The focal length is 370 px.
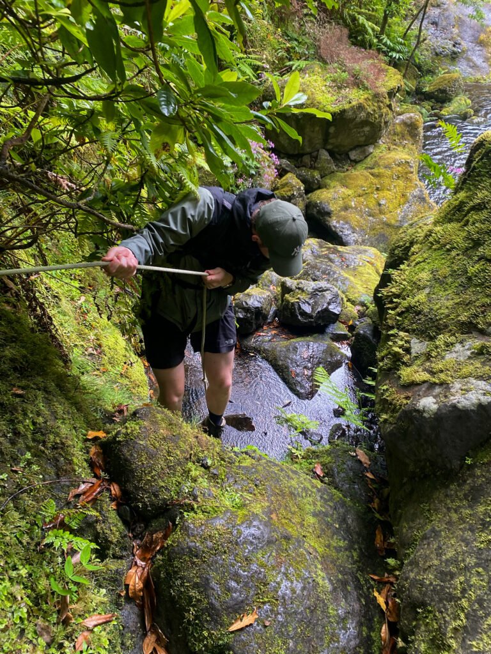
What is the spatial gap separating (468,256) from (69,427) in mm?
3469

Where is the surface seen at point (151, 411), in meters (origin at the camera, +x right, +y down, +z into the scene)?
(-0.64, 0.58, 2.51)

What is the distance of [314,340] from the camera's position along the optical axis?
20.7 feet

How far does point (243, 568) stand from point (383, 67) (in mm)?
13920

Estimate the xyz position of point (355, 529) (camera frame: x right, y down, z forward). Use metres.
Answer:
(0.82, 1.50, 2.74)

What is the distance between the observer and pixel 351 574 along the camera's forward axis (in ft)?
7.83

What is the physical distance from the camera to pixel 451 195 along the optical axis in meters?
4.33

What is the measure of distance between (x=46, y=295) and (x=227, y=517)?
244 centimetres

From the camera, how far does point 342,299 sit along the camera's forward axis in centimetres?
696

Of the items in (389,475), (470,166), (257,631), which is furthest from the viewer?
(470,166)

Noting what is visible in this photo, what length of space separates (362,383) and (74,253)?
438cm

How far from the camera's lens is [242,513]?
222 centimetres

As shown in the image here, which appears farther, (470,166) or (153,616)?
(470,166)

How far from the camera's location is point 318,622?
2047mm

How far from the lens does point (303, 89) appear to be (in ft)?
32.9

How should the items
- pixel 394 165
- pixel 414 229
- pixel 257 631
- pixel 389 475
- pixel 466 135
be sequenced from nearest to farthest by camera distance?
pixel 257 631 < pixel 389 475 < pixel 414 229 < pixel 394 165 < pixel 466 135

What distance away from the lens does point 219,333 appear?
3111 mm

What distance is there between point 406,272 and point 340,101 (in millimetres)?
8125

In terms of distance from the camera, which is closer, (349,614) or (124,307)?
(349,614)

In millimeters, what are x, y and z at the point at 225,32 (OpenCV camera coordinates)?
(-92, -1339, 1678)

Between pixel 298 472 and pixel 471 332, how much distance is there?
5.74 feet

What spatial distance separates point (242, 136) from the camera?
1361 millimetres

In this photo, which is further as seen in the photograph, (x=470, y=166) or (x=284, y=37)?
(x=284, y=37)
